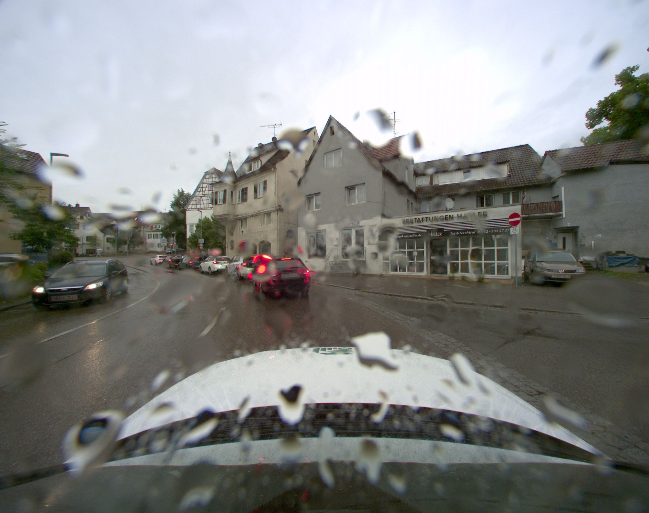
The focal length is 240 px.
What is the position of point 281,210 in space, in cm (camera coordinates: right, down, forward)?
(-432, -402, 2219)

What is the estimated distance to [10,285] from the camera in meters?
8.88

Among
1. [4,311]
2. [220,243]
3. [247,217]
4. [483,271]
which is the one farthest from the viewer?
[220,243]

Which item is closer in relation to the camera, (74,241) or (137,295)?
(137,295)

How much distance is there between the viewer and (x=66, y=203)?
46.2 ft

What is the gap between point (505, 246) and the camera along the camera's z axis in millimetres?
11542

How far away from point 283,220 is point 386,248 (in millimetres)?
10673

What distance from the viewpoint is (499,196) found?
20778 mm

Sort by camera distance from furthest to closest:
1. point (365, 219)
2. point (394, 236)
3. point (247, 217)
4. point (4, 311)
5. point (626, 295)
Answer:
point (247, 217) → point (365, 219) → point (394, 236) → point (626, 295) → point (4, 311)

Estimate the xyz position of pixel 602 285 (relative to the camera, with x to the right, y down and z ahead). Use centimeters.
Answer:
(1235, 136, 1098)

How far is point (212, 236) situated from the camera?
37.0 meters

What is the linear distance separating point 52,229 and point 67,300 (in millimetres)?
7006

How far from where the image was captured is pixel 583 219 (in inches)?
691

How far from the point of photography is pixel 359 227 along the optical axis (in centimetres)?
1697

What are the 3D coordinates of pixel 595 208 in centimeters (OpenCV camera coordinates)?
(1889, -326, 1723)

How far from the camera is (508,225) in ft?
35.4

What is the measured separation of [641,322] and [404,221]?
10.2 m

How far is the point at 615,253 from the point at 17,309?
29562 mm

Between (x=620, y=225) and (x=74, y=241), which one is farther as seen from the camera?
(x=620, y=225)

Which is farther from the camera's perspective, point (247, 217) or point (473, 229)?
point (247, 217)

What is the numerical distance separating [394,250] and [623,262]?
13.9 m

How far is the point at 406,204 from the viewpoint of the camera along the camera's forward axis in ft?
66.8

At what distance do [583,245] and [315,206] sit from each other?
19848mm
